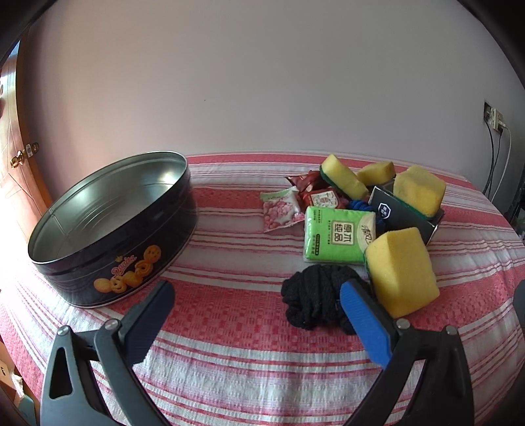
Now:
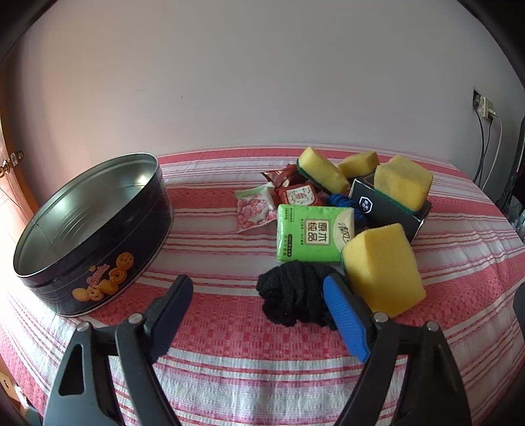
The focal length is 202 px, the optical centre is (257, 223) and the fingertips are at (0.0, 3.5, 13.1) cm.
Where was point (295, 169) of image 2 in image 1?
[318, 175]
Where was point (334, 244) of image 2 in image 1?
[357, 244]
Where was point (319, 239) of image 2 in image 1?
[344, 240]
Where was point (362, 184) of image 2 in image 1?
[381, 191]
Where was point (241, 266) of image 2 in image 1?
[268, 263]
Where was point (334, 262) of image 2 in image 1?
[357, 262]
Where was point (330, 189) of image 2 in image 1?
[351, 196]
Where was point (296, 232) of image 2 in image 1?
[324, 232]
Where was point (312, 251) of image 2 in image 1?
[338, 251]
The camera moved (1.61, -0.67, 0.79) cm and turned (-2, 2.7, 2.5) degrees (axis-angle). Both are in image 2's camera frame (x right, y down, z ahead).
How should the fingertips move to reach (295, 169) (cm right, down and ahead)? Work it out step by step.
Match in image 1: (318, 175)
Lens distortion: too large to triangulate
Depth ≈ 22.6 cm
Right of the camera ≈ 4.3 cm
Down from the camera ≈ -6.2 cm
From the fingertips = (right, down, depth) - fingertips = (4.3, -6.2, 22.6) - (0.0, 3.5, 13.1) = (4.3, -9.7, 9.5) cm
Between the fingers? no
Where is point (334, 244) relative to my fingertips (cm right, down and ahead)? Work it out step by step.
Match in image 1: (357, 244)
Lens distortion: too large to triangulate
Depth ≈ 13.9 cm
Right of the camera ≈ 5.6 cm
Down from the camera ≈ 1.5 cm
From the fingertips = (right, down, depth) - fingertips = (5.6, 1.5, 13.9) - (0.0, 3.5, 13.1) = (5.6, -2.0, 0.8) cm
Between the fingers? no
